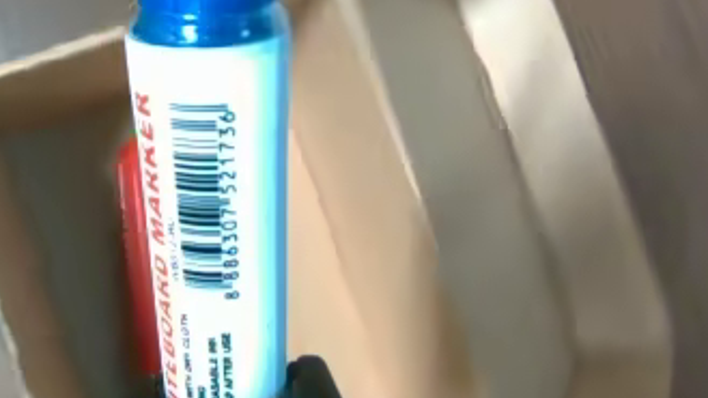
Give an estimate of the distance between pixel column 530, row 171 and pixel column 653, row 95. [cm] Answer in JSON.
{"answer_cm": 8}
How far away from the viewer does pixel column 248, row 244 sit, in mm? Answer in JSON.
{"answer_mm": 73}
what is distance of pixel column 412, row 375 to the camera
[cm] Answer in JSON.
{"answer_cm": 30}
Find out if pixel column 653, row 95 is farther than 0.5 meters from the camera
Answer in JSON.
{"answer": false}
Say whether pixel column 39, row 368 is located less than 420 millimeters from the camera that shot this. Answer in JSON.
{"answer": true}
